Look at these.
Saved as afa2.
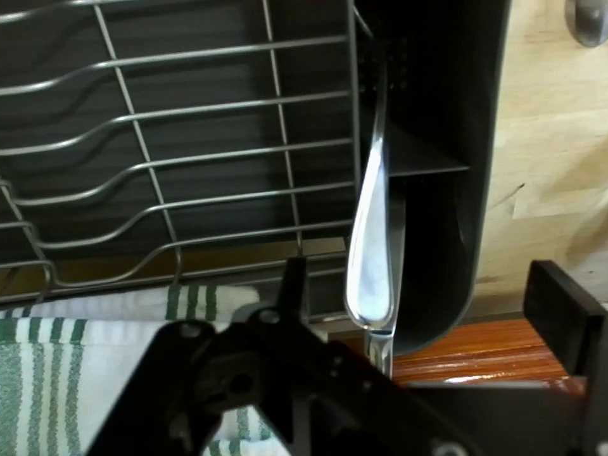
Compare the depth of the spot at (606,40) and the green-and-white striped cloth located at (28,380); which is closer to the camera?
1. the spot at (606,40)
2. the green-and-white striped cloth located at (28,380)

2

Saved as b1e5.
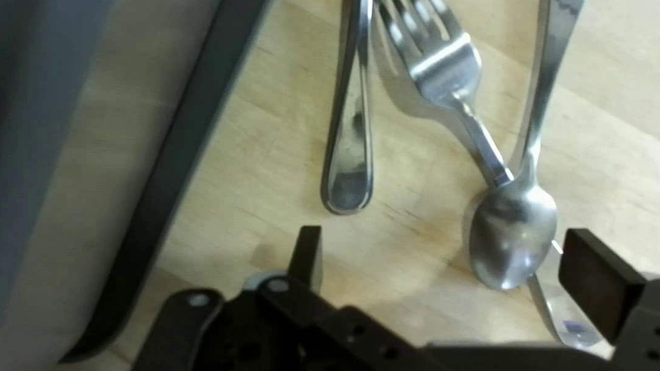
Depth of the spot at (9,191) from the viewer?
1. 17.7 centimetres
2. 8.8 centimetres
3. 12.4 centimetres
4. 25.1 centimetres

2

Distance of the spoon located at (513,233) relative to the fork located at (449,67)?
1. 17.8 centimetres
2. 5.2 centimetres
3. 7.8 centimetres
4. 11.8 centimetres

3

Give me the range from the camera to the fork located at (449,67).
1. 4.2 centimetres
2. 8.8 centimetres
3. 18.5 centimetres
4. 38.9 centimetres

3

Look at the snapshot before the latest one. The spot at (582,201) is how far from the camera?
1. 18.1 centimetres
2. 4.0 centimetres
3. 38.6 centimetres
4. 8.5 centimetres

3

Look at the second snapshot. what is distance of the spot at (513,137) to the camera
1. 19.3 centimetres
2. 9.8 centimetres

1

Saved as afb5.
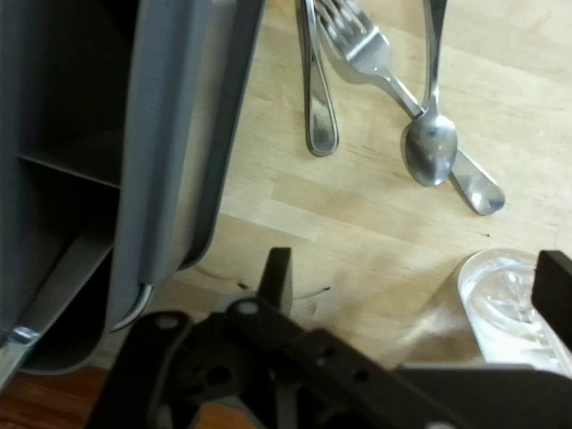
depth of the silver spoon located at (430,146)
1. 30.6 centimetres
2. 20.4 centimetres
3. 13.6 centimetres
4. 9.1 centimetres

1

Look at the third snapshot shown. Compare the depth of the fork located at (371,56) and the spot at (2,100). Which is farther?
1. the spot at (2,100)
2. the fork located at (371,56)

2

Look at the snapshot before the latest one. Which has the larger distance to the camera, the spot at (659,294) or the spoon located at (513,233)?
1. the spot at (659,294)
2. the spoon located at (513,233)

2

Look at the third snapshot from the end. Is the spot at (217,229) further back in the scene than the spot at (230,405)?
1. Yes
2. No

1

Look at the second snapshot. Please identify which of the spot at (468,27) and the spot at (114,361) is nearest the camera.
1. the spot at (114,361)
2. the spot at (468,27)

2

